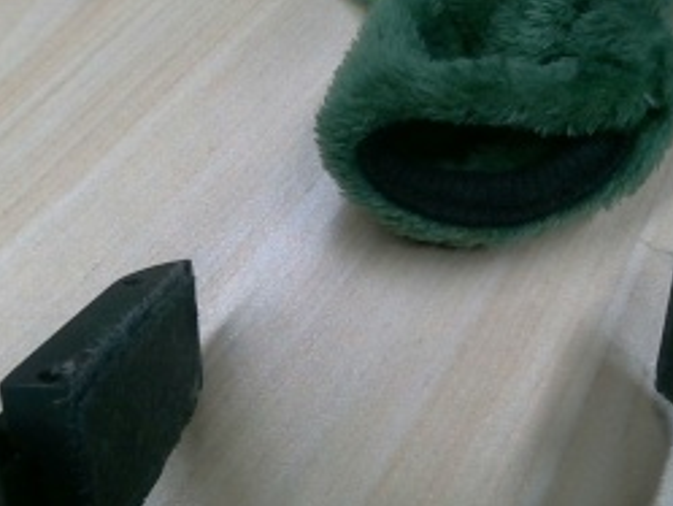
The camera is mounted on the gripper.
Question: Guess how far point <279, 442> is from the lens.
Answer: 0.100 m.

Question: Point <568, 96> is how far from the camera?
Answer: 0.095 m.

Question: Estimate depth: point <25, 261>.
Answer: 0.116 m.

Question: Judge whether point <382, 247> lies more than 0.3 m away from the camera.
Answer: No.

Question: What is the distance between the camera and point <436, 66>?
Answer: 0.095 m.

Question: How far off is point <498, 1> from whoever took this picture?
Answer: 0.105 m.

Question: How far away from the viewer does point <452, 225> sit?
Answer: 0.106 m.

